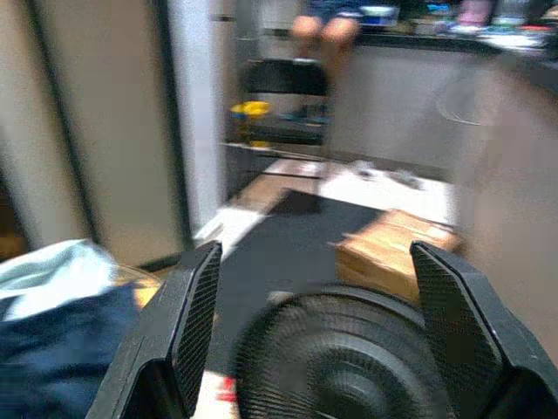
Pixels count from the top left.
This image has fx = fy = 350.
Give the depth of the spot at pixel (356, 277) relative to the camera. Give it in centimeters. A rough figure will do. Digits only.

118

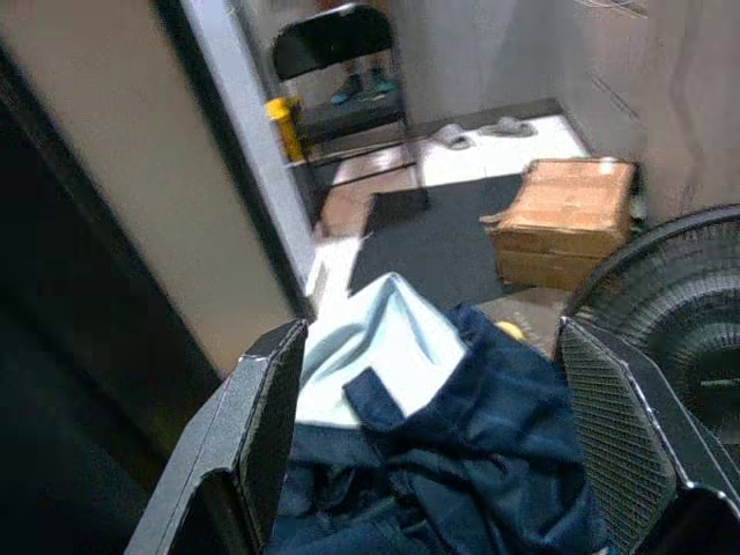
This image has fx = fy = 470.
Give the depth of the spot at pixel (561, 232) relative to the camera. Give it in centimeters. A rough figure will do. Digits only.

112

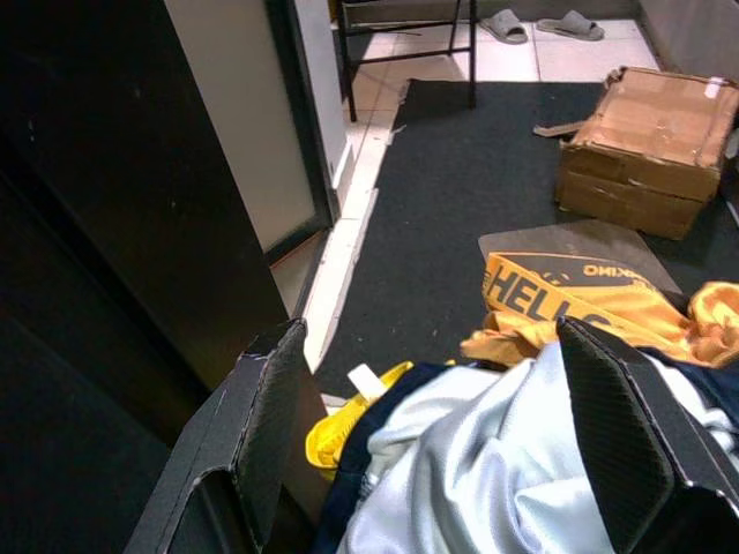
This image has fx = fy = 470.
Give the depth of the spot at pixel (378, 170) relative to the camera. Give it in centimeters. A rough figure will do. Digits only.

129

